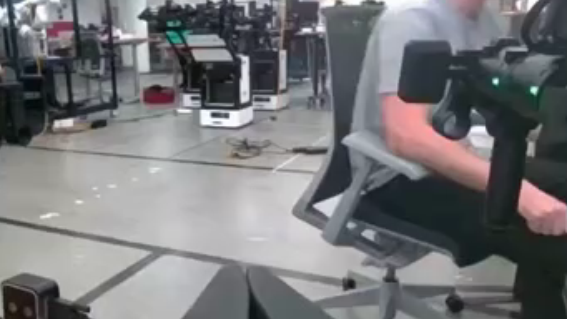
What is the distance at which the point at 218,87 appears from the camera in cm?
529.5

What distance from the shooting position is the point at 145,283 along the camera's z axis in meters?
2.274

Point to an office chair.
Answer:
(379, 213)

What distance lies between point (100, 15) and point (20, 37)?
0.786m

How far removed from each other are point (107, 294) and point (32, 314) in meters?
1.863

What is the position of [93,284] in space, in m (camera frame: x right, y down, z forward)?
(-0.832, 0.550, 2.240)

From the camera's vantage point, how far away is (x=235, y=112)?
5350 millimetres

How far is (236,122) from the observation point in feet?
17.649

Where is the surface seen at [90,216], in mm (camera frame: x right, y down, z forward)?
(-1150, 339, 3066)

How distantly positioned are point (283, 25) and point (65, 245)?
3403 mm

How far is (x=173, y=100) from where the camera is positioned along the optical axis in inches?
221.98

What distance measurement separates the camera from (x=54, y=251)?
8.400ft

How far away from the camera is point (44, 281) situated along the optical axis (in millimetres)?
442

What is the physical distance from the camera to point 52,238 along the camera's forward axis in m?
2.729
